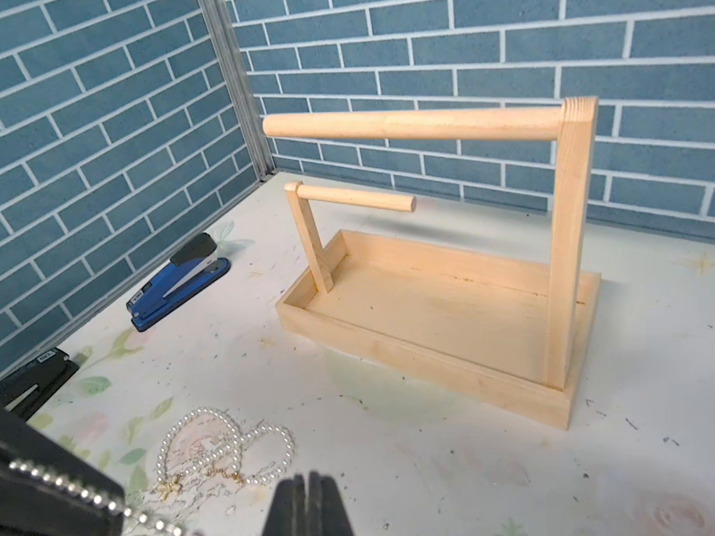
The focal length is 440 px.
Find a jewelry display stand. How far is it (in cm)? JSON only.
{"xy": [481, 323], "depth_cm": 47.0}
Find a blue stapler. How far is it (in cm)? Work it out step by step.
Pixel: (193, 268)
Endpoints: (130, 312), (216, 250)
Size in pixels = sqrt((216 - 130)**2 + (312 - 250)**2) = 106 px
True size ~ 14.4 cm
Distance from the camera = focal length * true size / size in pixels = 440 * 14.4 / 106 = 59.8 cm
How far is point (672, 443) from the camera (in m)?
0.337
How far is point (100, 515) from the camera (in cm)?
9.7
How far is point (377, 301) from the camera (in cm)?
53.4
